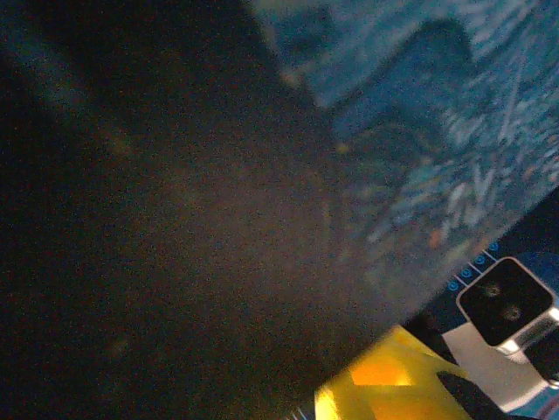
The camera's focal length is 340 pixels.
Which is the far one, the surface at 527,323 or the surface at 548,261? The surface at 548,261.
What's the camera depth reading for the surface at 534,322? 6.7 inches.
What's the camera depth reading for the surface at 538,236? 25.2 inches.
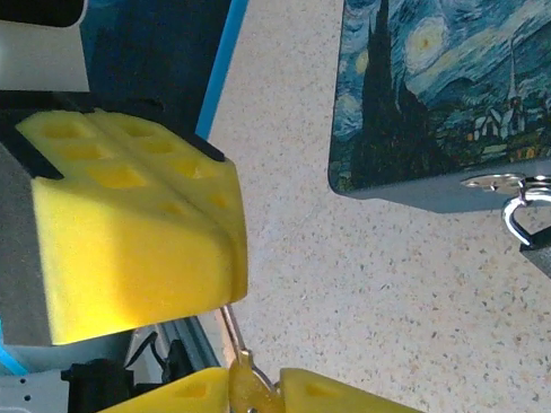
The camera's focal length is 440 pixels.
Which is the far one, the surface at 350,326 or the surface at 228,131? The surface at 228,131.
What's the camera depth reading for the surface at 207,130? 26.6 inches.
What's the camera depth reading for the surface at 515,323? 8.3 inches.
